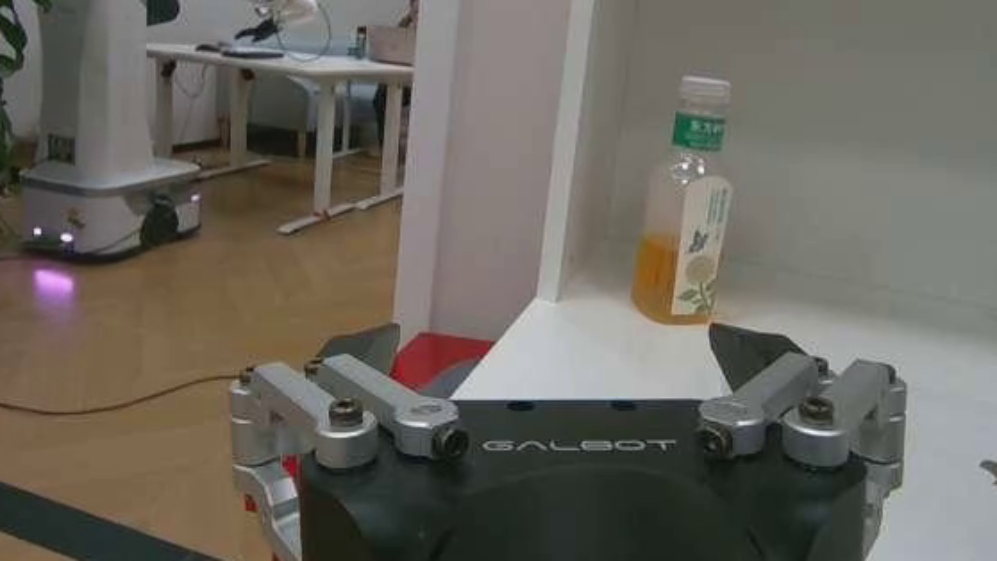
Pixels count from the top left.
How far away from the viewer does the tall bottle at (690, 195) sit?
Roughly 55.9 centimeters

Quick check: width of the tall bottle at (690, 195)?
Roughly 6.4 centimeters

